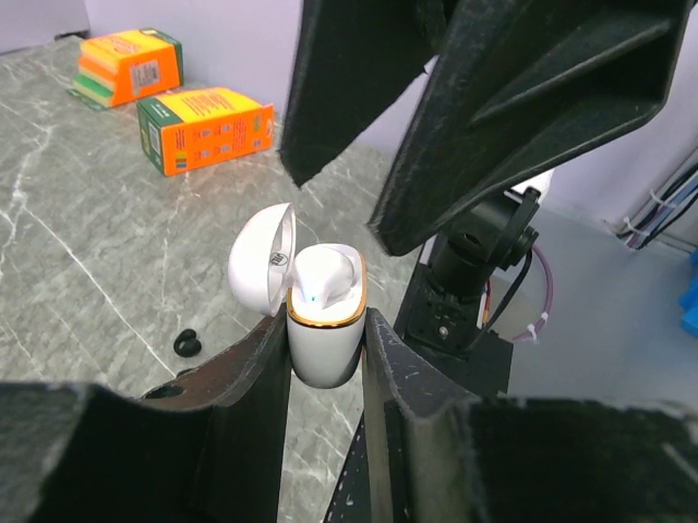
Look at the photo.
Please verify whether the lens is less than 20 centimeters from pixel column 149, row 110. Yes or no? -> No
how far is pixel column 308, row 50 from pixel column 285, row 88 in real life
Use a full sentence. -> distance from pixel column 285, row 88 to pixel column 308, row 50 is roughly 66.2 centimeters
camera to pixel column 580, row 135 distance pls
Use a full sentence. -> Measured from the camera, pixel column 580, row 135 is 10.8 centimeters away.
